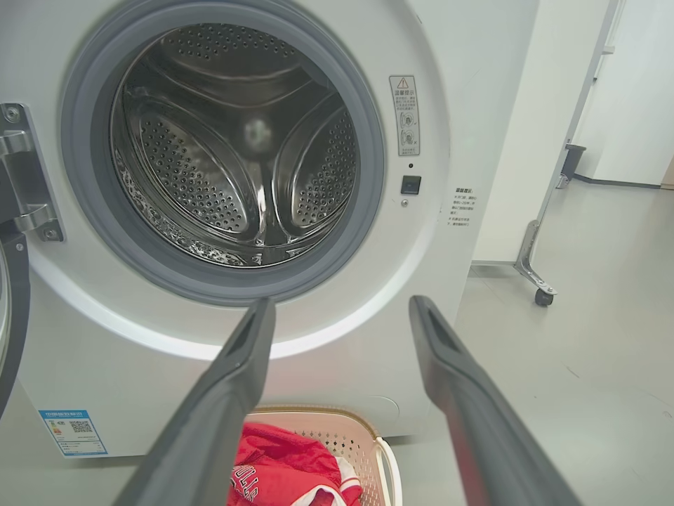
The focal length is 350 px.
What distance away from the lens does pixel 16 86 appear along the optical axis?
0.938ft

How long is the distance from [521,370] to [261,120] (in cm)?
78.9

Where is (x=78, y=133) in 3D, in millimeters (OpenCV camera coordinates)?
(-243, -113, 311)

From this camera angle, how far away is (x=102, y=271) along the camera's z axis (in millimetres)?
381

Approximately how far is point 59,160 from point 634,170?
3543 millimetres

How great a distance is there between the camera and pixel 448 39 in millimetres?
304

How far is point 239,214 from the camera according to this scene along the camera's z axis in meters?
0.68

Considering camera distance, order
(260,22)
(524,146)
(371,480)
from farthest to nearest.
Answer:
(524,146) → (371,480) → (260,22)

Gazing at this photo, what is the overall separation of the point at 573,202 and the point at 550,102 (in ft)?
5.04

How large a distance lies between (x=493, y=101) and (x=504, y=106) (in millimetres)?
15

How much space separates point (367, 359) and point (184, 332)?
9.66 inches

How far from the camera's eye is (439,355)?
0.259 ft

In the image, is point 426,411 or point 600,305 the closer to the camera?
point 426,411

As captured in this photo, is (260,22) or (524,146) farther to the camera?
(524,146)

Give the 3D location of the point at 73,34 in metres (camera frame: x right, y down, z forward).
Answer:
(-0.225, -0.187, 0.275)

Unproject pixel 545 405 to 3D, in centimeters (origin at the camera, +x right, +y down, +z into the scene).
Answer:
(43.9, 32.2, 71.0)

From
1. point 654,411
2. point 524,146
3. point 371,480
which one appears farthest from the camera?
point 524,146

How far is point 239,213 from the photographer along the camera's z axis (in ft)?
2.23

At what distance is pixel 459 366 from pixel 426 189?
336 millimetres

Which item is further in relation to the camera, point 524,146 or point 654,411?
point 524,146

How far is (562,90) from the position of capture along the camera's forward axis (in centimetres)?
90.5

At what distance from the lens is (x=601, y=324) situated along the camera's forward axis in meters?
1.00

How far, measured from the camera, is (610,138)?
2506 mm
